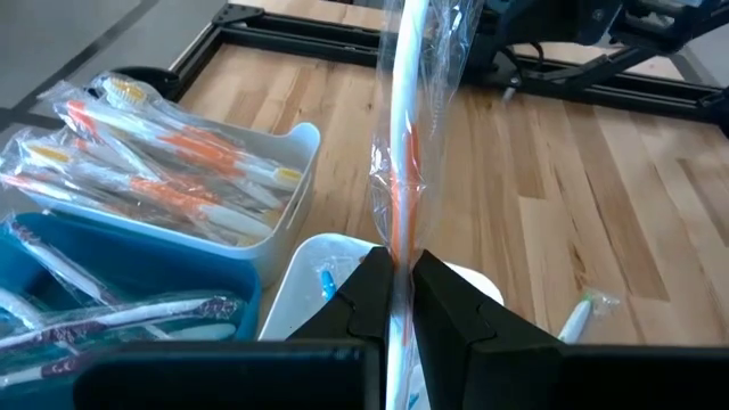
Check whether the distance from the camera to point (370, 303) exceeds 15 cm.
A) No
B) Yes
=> A) No
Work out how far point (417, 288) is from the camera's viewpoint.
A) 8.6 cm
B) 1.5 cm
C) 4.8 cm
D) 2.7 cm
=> A) 8.6 cm
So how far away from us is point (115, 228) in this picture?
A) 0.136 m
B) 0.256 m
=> B) 0.256 m
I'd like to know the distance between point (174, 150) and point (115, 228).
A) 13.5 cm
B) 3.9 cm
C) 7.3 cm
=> C) 7.3 cm
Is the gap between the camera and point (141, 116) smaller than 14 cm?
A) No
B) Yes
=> A) No
